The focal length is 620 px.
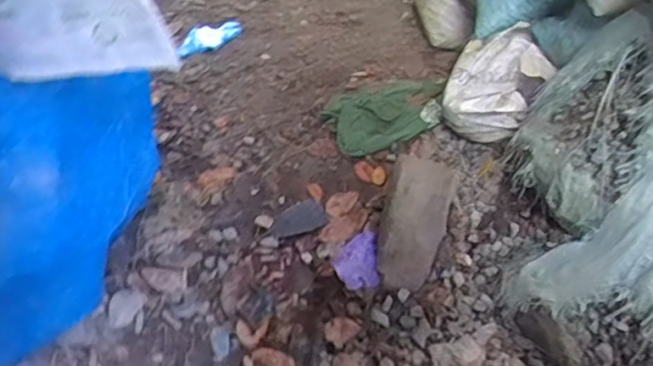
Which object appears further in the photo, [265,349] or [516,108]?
[516,108]

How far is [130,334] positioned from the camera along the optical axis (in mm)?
1109

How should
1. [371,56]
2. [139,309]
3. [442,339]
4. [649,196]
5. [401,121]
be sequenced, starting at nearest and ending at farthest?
[649,196] → [442,339] → [139,309] → [401,121] → [371,56]

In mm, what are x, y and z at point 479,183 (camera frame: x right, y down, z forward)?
(287, 1, 1156)

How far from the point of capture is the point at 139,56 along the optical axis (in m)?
0.620

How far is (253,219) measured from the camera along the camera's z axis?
1239 mm

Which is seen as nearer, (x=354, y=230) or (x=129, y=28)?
(x=129, y=28)

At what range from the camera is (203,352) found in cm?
106.6

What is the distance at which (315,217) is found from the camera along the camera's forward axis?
4.072 feet

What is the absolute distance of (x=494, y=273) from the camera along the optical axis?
1.052 m

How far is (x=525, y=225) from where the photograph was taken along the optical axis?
1064 millimetres

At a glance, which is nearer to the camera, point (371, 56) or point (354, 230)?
point (354, 230)

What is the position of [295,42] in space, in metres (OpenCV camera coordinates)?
(-0.084, -0.382, 1.700)

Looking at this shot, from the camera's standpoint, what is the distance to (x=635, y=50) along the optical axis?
949 mm

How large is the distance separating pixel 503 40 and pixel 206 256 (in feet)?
2.434

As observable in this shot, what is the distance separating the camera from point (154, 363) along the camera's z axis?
3.503ft

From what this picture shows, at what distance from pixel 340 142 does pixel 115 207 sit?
1.836ft

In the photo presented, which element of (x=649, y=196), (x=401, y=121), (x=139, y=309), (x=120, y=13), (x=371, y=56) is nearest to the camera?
(x=120, y=13)

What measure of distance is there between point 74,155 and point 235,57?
34.83 inches

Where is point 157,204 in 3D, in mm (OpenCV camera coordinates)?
(-347, 45, 1279)

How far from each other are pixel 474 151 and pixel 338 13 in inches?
29.16

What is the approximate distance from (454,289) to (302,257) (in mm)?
295

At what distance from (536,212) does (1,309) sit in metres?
0.833
